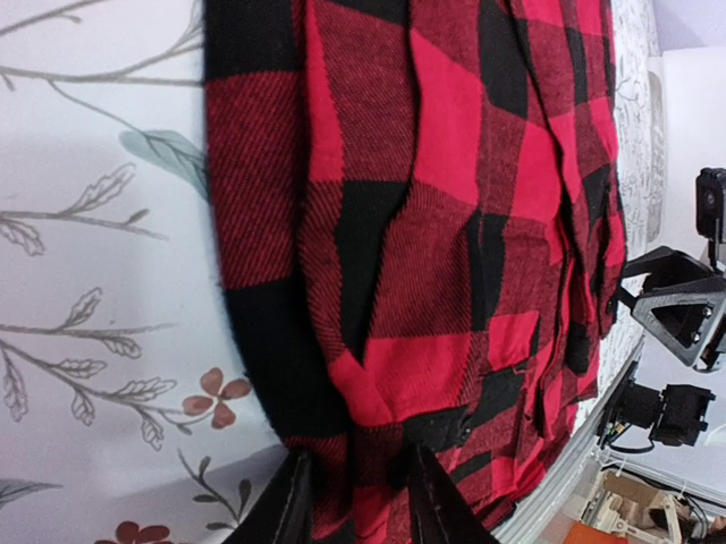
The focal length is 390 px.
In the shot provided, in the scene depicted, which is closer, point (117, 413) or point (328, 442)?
point (117, 413)

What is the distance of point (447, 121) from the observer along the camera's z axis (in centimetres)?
8.7

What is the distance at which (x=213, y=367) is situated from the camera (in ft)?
0.25

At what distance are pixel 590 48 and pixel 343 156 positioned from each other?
189 millimetres

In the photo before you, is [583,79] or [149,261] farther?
[583,79]

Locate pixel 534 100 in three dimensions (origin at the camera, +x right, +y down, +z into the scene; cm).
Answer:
(6.6, -6.3, 12.6)

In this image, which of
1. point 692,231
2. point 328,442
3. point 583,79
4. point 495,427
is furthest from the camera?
point 692,231

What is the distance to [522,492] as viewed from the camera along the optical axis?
191 millimetres

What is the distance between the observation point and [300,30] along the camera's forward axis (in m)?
0.07

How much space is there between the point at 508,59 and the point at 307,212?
9.5 cm

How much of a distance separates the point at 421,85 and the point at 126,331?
7.8cm

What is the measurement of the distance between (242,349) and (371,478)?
0.05m

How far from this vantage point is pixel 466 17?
89mm

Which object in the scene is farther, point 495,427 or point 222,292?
point 495,427

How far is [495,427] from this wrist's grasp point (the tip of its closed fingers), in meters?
0.07

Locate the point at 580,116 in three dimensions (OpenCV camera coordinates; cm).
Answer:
(11.1, -7.6, 16.3)

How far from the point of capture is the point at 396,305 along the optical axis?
0.297 ft

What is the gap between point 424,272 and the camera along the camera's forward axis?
96mm

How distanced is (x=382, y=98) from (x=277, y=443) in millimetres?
84

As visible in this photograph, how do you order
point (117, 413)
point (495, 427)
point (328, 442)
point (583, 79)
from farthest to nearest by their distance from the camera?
1. point (583, 79)
2. point (495, 427)
3. point (328, 442)
4. point (117, 413)

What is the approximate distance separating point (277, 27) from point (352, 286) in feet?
0.18

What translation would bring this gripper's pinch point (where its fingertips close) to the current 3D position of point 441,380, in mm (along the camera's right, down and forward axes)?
(21, -22, 2)

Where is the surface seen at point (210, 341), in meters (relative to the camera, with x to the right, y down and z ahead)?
(-0.030, 0.015, 0.074)

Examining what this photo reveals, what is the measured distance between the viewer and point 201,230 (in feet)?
0.23

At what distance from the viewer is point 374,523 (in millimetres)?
90

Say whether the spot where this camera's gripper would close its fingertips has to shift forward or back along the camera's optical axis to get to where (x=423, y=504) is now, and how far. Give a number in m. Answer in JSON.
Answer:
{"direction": "back", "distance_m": 0.022}

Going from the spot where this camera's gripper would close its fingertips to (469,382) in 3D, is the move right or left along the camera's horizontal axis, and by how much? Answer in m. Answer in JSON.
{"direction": "right", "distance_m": 0.030}
